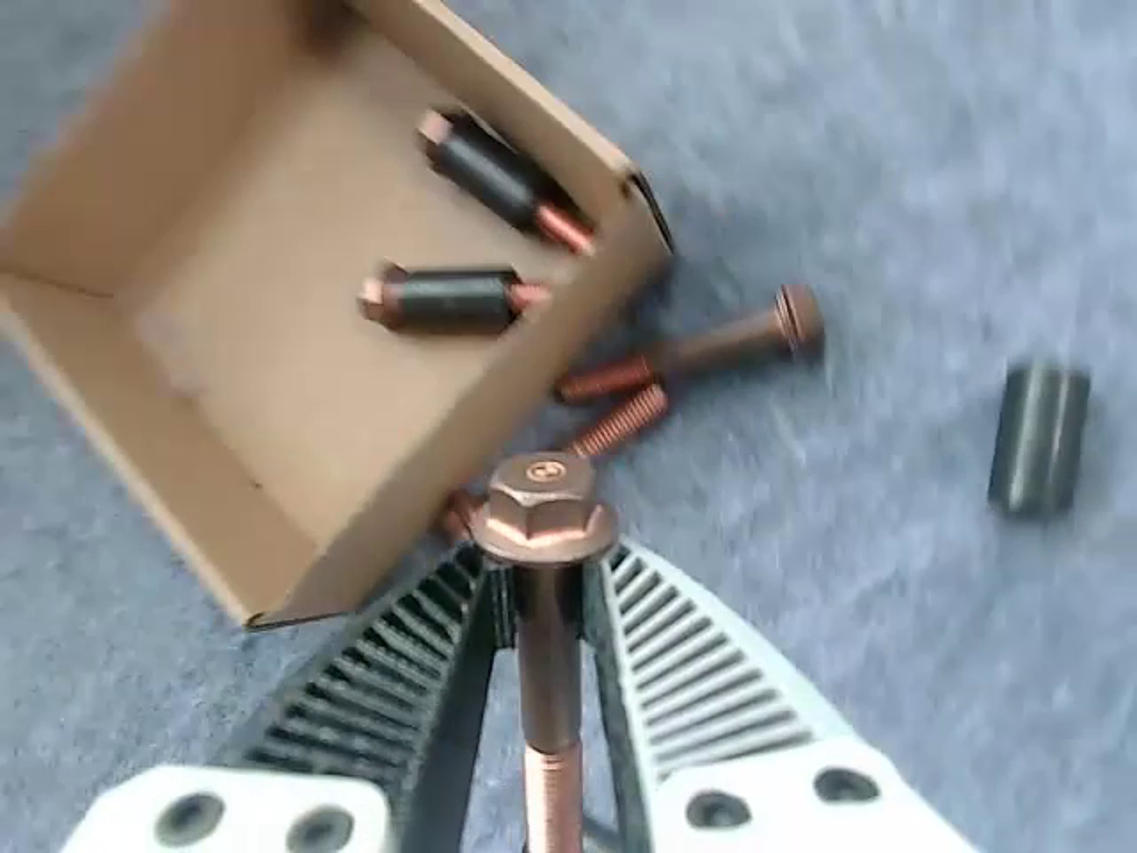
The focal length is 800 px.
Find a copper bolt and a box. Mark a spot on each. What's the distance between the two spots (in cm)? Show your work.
Copper bolt: pixel (784, 329), depth ≈ 21.0 cm
Box: pixel (190, 244), depth ≈ 28.9 cm
Gap across the image ≈ 19.6 cm
Depth gap = 28.9 − 21.0 = 7.9 cm
Total distance = √(gap across the image² + depth gap²) = √(19.6² + 7.9²) = 21.1 cm
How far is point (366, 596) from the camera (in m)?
0.249
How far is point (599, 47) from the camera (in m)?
0.250
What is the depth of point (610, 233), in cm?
19.8
